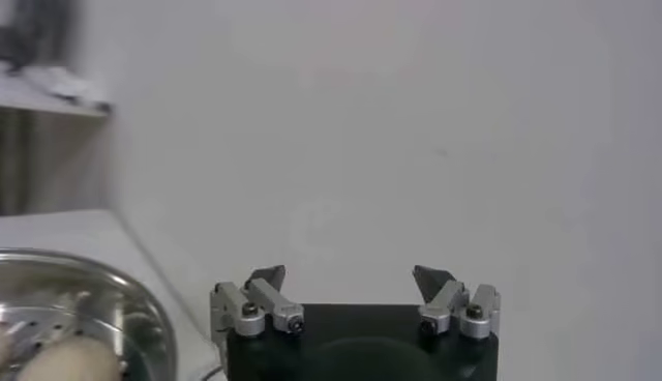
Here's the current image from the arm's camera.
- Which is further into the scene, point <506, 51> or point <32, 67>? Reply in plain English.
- Comparing point <506, 51> with point <32, 67>, the object at greater depth is point <32, 67>.
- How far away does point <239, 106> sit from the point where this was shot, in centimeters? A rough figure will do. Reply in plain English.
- The distance from the camera to point <239, 106> is 51 centimeters.
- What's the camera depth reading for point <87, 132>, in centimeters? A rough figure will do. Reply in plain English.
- Looking through the camera, point <87, 132> is about 87 centimeters away.
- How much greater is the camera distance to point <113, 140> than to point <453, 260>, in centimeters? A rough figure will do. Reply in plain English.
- Point <113, 140> sits deeper in the scene than point <453, 260>, by 47 centimeters.
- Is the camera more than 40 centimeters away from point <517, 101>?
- no
